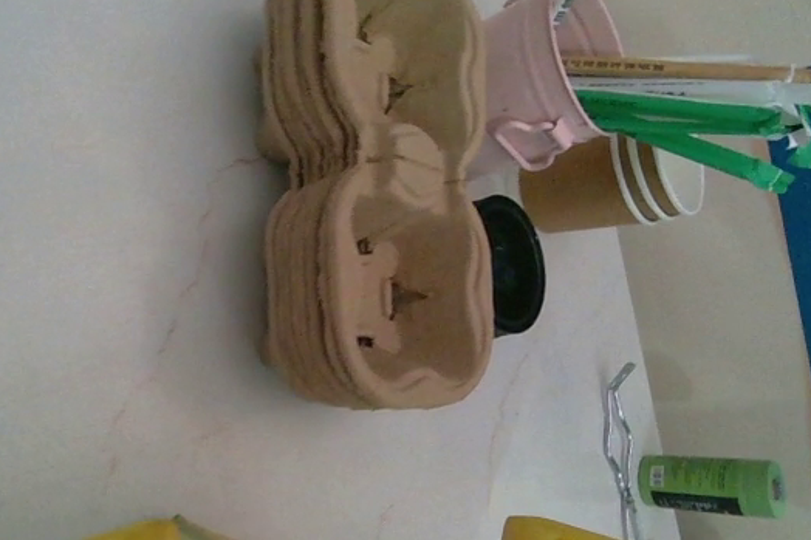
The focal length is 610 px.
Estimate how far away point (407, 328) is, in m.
0.311
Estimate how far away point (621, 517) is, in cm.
55.0
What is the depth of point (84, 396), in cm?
24.4
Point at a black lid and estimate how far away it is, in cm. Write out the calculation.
Position in the image: (513, 262)
Edges: (503, 195), (525, 329)
Size in the image = sqrt((525 - 503)^2 + (329 - 195)^2) = 136 px
Physical size ≈ 8.9 cm
Depth = focal length * physical size / size in the image = 610 * 8.9 / 136 = 39.9 cm
